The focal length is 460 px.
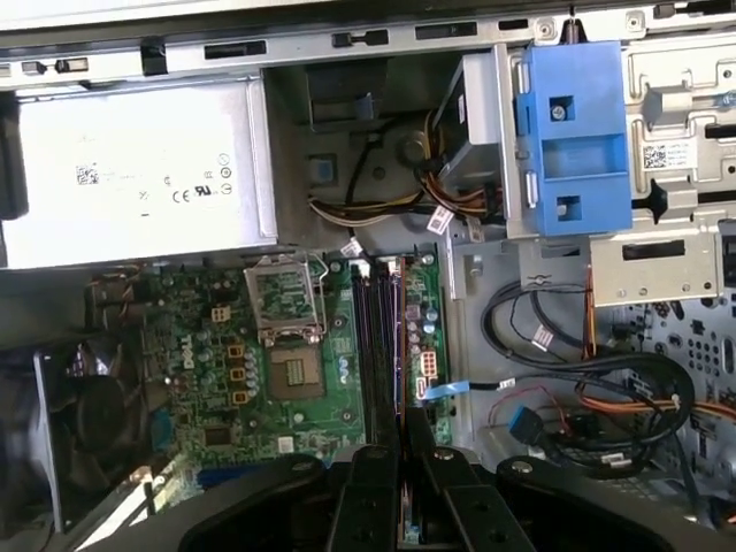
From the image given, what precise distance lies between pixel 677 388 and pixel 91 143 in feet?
1.167

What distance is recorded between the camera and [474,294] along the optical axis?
368mm

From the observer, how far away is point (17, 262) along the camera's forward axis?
211 mm

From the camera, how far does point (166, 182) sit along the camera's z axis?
0.209 meters

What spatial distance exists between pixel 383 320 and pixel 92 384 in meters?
0.195

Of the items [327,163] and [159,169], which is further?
[327,163]

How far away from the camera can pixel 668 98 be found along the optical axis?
19.8cm

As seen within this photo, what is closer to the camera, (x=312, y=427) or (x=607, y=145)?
(x=607, y=145)

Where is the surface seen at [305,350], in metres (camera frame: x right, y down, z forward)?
(-0.050, 0.054, 0.356)

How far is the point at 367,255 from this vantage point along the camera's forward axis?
35.0cm

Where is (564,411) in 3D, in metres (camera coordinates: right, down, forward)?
(0.156, 0.104, 0.361)

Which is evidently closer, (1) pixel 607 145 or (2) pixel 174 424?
(1) pixel 607 145

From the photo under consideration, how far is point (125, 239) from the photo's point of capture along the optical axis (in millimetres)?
211

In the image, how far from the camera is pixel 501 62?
19.9 centimetres

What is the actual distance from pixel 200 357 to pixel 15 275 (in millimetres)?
143

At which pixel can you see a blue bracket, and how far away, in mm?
(569, 138), 196 mm

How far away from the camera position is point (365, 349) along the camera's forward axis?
35.2 cm

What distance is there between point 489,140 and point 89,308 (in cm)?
26.4
